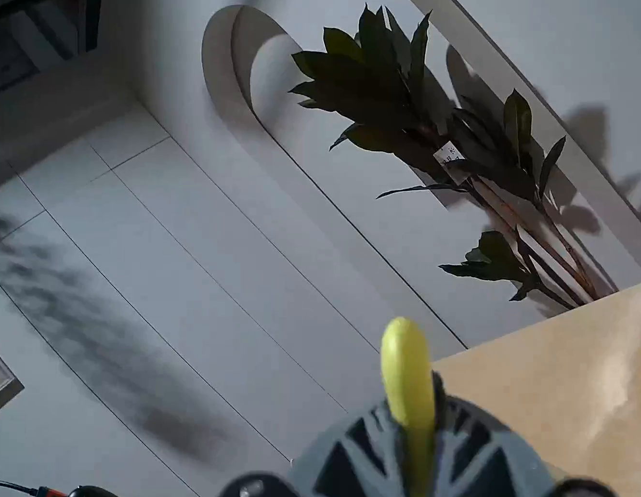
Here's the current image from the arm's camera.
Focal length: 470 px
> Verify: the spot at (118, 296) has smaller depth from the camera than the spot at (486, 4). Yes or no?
No
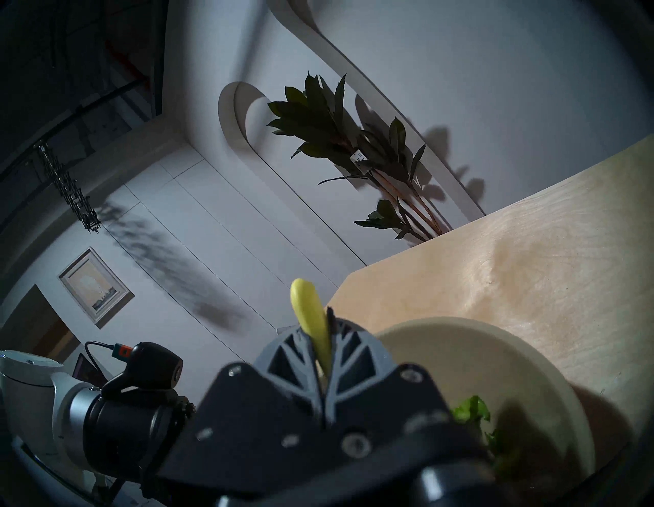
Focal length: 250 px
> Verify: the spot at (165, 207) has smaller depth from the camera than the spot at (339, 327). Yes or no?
No
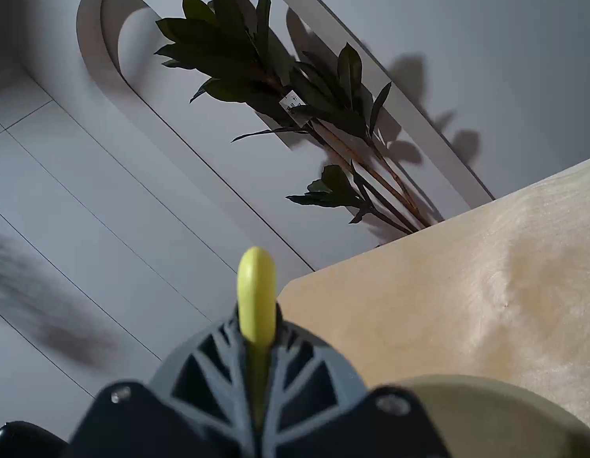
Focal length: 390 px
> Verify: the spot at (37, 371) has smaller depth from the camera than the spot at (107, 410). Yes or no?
No
